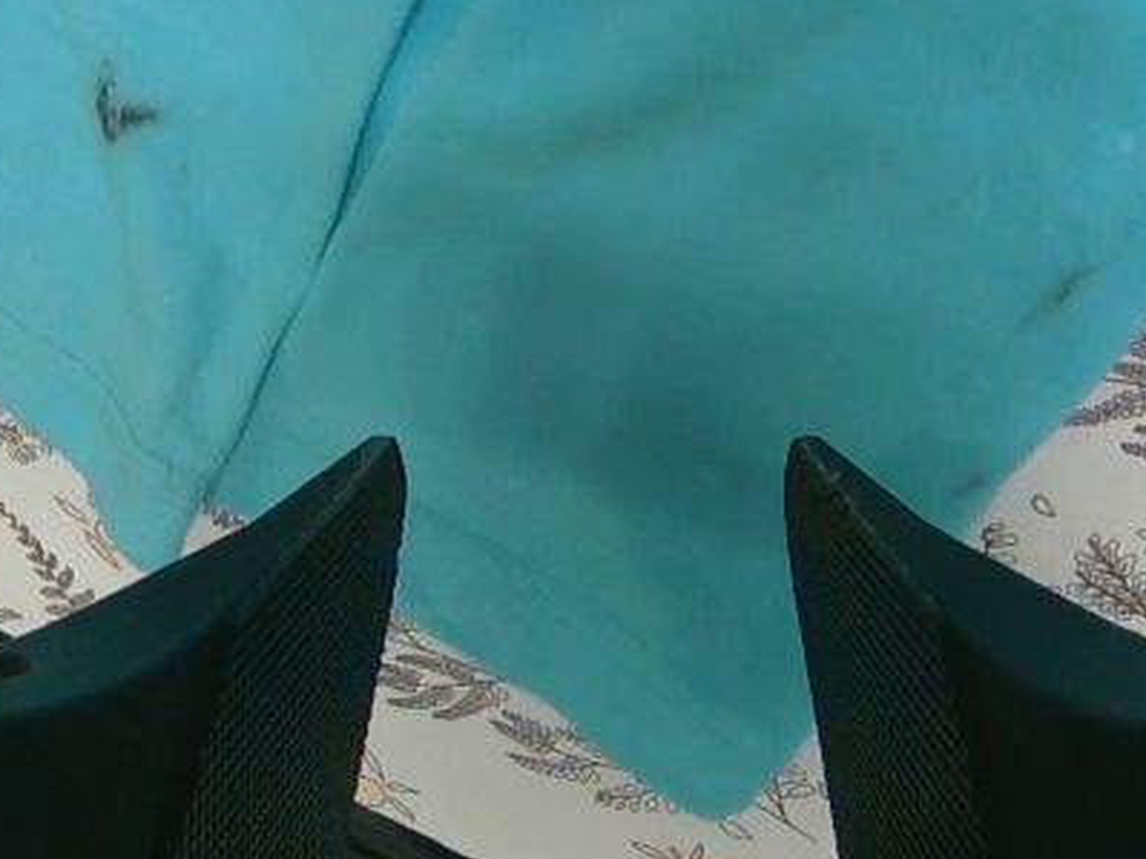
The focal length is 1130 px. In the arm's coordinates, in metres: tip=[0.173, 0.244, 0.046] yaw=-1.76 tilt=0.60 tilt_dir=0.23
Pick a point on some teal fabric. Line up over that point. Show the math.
Teal fabric: at (662, 50)
Spot straight below the gripper: (646, 379)
Error right in the picture ≈ 0.003 m
Error up in the picture ≈ 0.050 m
Picture right, in the arm's axes = (cos(yaw), sin(yaw)) = (cos(-1.76), sin(-1.76)) = (-0.188, -0.982)
Picture up, in the arm's axes = (-sin(yaw), cos(yaw)) = (0.982, -0.188)
Move = error right × picture right + error up × picture up = 0.003 × (-0.188, -0.982) + 0.050 × (0.982, -0.188) = (0.049, -0.012) m
Target = tip + move = (0.173, 0.244) + (0.049, -0.012) = (0.222, 0.232) m
Length of the move = √(0.049² + (-0.012)²) = 0.050 m
Already lined up (within 0.02 m)? 0.050 ≥ 0.02, so no
